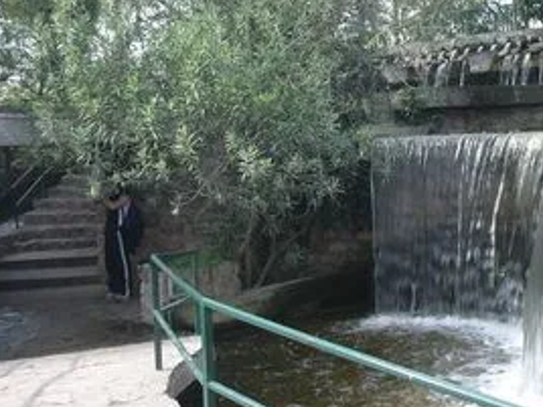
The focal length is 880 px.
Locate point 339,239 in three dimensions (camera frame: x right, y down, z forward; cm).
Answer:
(94, 50, 1213)

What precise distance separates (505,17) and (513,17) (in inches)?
80.9

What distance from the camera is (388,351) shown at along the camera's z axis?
919 cm

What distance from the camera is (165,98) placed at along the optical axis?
9.49m

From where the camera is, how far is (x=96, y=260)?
13.5 meters

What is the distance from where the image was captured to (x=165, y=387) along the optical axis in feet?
21.0

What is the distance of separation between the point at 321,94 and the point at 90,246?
17.8ft

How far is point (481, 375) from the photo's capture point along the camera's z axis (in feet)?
26.7

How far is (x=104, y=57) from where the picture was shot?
987cm

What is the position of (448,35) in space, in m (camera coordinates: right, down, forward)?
(2.99, -2.84, 14.57)

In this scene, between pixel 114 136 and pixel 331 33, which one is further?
pixel 331 33

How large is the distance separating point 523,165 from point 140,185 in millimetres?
4191

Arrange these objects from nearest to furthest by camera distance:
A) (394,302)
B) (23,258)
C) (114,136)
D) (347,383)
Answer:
(347,383) < (114,136) < (394,302) < (23,258)

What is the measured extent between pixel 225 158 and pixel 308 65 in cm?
164

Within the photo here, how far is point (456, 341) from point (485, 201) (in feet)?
5.40

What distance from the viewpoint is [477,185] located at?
32.9 feet

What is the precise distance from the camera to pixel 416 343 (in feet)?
30.9

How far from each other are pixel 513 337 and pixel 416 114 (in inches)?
166

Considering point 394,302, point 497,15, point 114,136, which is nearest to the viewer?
point 114,136

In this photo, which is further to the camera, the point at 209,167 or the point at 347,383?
the point at 209,167

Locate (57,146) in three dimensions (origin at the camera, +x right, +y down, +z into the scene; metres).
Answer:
(-2.38, -0.65, 10.23)

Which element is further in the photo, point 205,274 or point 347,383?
point 205,274

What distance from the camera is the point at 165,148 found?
9.39 meters
